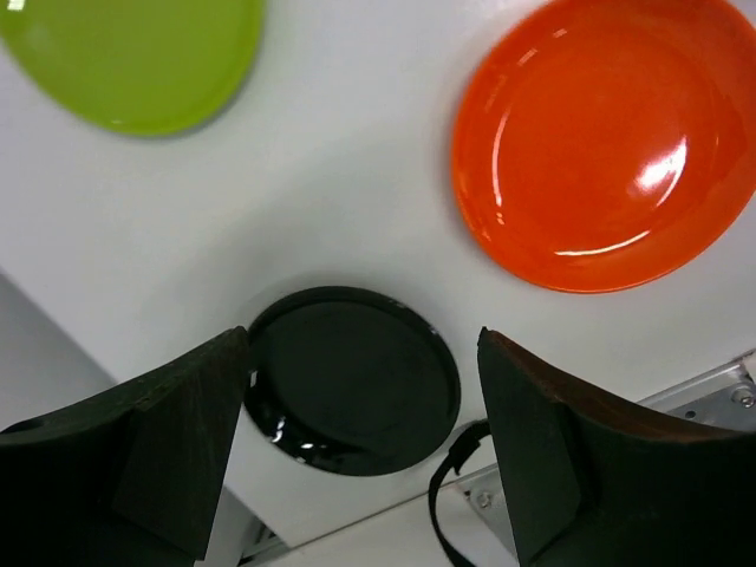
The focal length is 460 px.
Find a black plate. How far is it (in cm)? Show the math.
Position in the image: (352, 395)
Edges: (257, 375), (460, 388)
Size in pixels = √((460 - 257)² + (388 - 375)²) = 203 px
Physical size ≈ 13.6 cm
Distance = focal length · physical size / size in pixels = 460 · 13.6 / 203 = 30.8 cm
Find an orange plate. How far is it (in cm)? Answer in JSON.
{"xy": [605, 156], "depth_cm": 24.0}
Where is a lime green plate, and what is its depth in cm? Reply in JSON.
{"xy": [148, 67], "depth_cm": 25.0}
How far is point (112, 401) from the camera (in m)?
0.089
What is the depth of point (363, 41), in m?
0.237
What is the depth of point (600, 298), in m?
0.276
